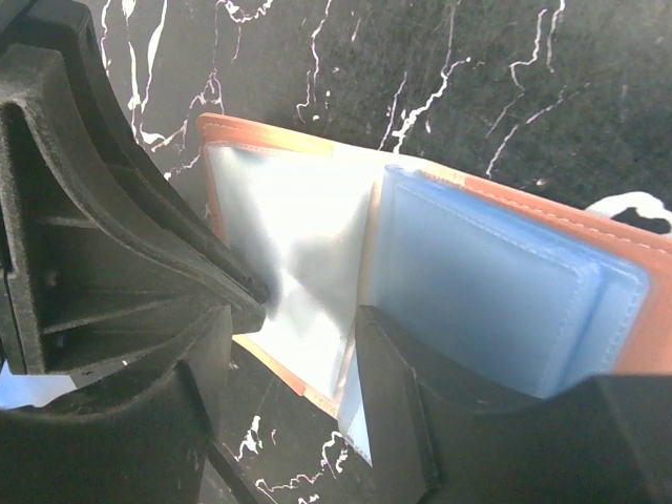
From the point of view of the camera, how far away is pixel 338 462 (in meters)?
0.188

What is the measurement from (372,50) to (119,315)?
0.112 metres

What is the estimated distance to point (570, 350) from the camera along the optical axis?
0.113 metres

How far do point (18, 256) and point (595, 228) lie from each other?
137mm

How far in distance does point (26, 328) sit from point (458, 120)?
0.132 m

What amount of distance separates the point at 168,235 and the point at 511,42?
107mm

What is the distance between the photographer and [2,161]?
89 millimetres

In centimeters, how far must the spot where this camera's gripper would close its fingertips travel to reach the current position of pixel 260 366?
7.0

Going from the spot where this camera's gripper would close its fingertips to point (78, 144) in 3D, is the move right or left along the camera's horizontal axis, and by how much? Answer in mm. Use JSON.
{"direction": "left", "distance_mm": 46}

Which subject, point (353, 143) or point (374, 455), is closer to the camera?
point (374, 455)

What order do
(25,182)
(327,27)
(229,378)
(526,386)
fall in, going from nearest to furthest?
1. (25,182)
2. (526,386)
3. (327,27)
4. (229,378)

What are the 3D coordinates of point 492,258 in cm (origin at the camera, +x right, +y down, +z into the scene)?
(3.9, 0.2, 11.8)

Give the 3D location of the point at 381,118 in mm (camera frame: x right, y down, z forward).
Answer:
(13, -40, 137)

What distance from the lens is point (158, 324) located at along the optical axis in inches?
6.19

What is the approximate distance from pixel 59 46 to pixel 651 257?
0.486ft

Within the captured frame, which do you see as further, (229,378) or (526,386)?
(229,378)

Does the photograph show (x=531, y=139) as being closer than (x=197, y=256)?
Yes

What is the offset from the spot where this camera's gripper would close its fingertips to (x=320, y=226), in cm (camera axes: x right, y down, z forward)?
(0.9, -2.9, 0.3)

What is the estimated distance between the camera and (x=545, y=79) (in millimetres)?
109

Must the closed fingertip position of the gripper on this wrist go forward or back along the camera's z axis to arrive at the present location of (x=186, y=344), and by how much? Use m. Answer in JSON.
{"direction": "back", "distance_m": 0.045}

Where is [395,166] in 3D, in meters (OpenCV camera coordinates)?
(0.016, -0.024, 0.130)

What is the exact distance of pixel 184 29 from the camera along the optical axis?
0.184m

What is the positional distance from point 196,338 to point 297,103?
8.9 centimetres

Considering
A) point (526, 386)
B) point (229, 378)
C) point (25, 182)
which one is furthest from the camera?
point (229, 378)

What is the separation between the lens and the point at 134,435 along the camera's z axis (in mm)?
60

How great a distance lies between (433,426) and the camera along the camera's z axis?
6.7 cm

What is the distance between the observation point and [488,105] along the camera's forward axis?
0.118 meters
